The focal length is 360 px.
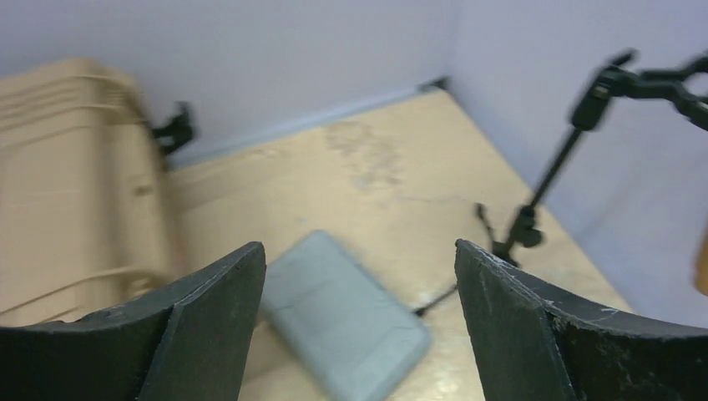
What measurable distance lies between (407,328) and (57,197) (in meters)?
0.337

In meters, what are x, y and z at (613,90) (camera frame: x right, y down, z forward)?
(0.154, -0.070, 0.218)

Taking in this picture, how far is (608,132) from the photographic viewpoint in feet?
1.364

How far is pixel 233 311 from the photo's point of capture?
0.112m

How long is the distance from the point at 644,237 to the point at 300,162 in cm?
47.3

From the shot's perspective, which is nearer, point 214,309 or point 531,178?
point 214,309

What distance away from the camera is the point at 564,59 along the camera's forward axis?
0.440m

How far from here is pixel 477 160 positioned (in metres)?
0.579

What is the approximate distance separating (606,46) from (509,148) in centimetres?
21.4

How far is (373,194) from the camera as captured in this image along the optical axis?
1.799 feet

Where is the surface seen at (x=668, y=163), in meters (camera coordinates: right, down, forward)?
(0.313, -0.043, 0.364)

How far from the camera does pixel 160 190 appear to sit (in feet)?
1.153

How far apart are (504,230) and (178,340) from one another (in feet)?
1.600

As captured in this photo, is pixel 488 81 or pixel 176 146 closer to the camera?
pixel 176 146

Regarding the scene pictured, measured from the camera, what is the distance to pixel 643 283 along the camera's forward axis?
1.414ft

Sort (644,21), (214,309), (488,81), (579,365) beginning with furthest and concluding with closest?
(488,81), (644,21), (214,309), (579,365)

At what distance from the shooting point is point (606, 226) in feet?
1.510
